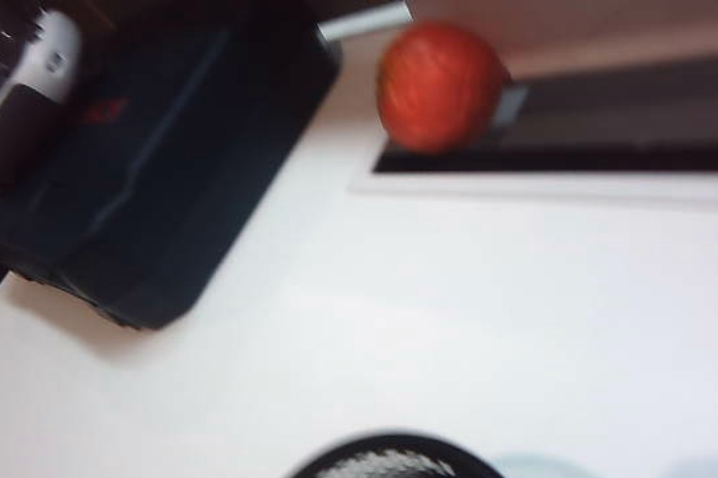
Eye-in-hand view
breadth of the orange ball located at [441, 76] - 7 centimetres
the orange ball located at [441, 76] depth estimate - 33 centimetres
